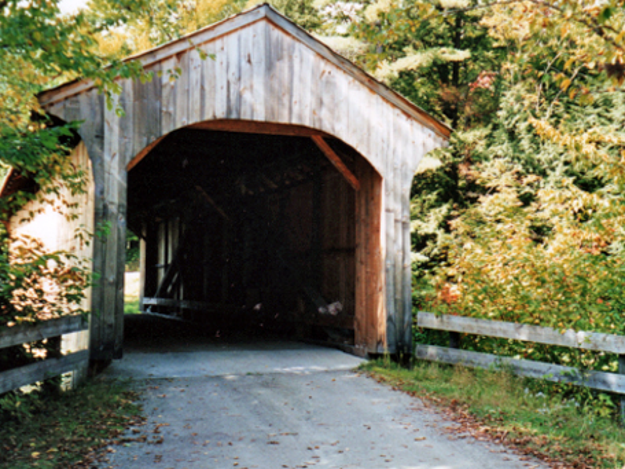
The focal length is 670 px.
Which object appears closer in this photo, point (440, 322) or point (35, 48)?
point (35, 48)

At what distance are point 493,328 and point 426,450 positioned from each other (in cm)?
272

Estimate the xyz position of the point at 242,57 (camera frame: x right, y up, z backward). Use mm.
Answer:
(-899, 2278, -8531)

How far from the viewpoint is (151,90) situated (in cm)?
814

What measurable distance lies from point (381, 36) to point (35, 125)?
9.62 ft

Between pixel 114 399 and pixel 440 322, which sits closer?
pixel 114 399

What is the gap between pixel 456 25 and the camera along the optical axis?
750 inches

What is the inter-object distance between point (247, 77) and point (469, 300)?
4040 mm

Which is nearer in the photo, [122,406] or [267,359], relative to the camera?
[122,406]

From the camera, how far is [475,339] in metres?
9.00

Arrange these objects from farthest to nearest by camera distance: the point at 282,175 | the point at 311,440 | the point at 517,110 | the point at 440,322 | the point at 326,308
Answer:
the point at 517,110
the point at 282,175
the point at 326,308
the point at 440,322
the point at 311,440

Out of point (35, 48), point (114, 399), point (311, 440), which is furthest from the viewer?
point (114, 399)

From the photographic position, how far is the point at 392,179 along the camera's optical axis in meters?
9.45

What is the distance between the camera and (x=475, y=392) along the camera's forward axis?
7.25m

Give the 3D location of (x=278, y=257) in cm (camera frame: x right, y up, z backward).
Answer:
(-69, -47, -1354)

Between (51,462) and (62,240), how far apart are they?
5.96 m

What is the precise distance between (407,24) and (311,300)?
7.41 meters

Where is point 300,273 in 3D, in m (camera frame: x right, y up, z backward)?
(-0.24, -0.74, -12.87)

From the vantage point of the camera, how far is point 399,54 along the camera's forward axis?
18.7 m

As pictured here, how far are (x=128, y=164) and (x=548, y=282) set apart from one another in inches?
200

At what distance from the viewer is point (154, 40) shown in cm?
2256

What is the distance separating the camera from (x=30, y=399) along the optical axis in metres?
6.39

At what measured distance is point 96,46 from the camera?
5.53 meters
